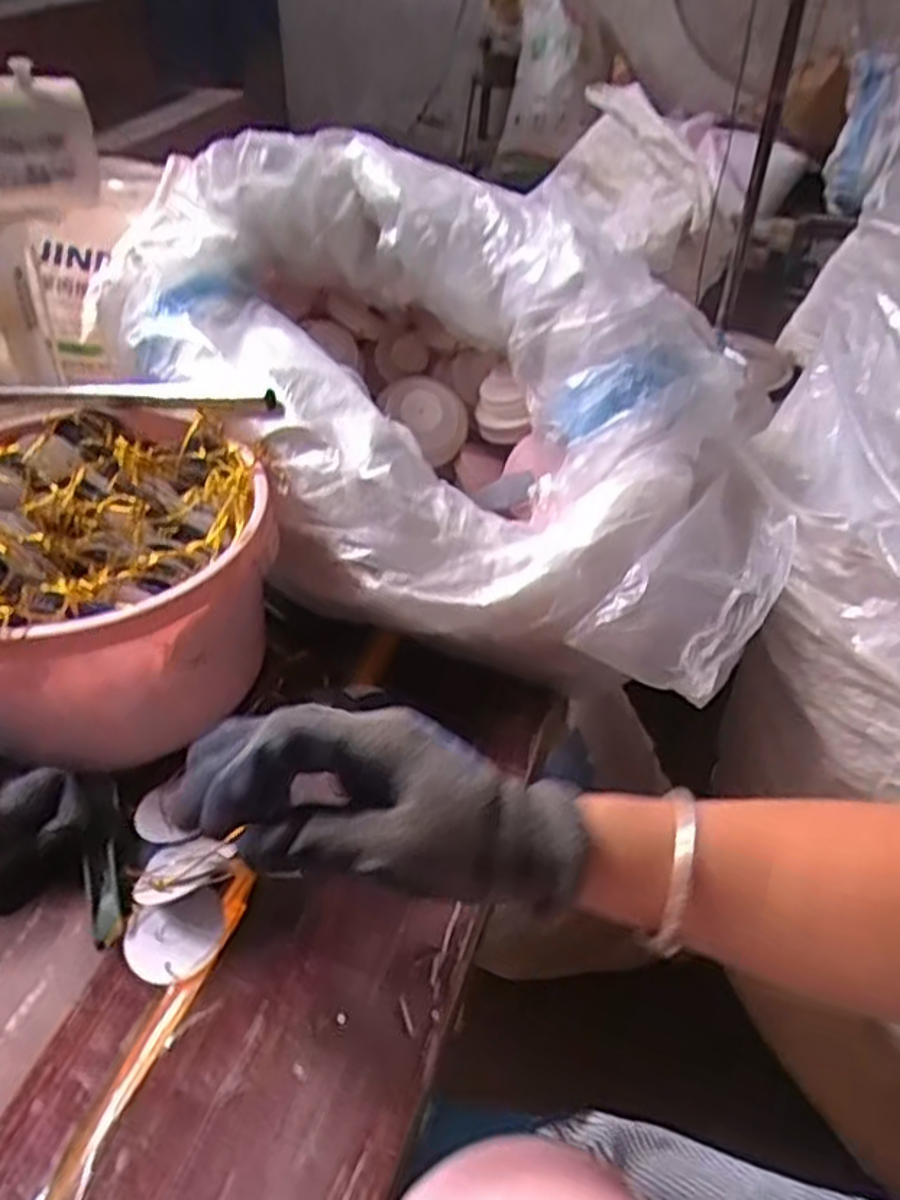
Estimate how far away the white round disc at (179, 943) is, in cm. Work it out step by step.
Endpoints: (123, 937), (220, 937)
True size ≈ 5.0 cm
Size in pixels = 220 - 123 = 97 px
Focal length ≈ 880 px
Distance = focal length · true size / size in pixels = 880 · 5.0 / 97 = 45.4 cm
